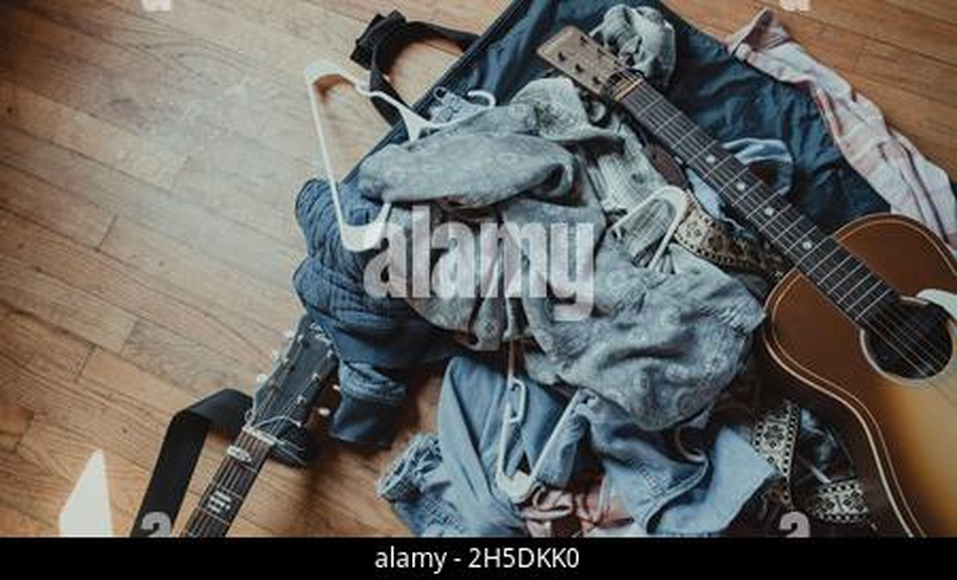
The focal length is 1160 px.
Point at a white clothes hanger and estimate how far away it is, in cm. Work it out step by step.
Position in the image: (413, 130)
Endpoints: (362, 251), (366, 86)
Span in pixels = sqrt((366 - 362)^2 + (251 - 86)^2) = 165 px
Real span: about 25.0 cm
Distance = focal length * real span / span in pixels = 1160 * 25.0 / 165 = 175.8 cm
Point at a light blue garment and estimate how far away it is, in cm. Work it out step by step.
Position in the image: (579, 442)
Endpoints: (409, 451), (770, 476)
Span in pixels = sqrt((770 - 409)^2 + (476 - 451)^2) = 362 px
Real span: about 54.4 cm
Distance = focal length * real span / span in pixels = 1160 * 54.4 / 362 = 174.3 cm
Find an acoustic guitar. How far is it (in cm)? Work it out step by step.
Position in the image: (269, 428)
Endpoints: (203, 536), (326, 336)
Span in pixels = sqrt((326 - 203)^2 + (536 - 336)^2) = 235 px
Real span: about 36.0 cm
Distance = focal length * real span / span in pixels = 1160 * 36.0 / 235 = 177.7 cm
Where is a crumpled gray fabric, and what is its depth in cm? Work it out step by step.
Position in the image: (551, 185)
Endpoints: (424, 139), (713, 394)
Span in pixels = sqrt((713 - 424)^2 + (394 - 139)^2) = 385 px
Real span: about 56.5 cm
Distance = focal length * real span / span in pixels = 1160 * 56.5 / 385 = 170.2 cm
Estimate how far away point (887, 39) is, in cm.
203.7
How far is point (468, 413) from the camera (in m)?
1.818
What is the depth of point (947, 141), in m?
1.974
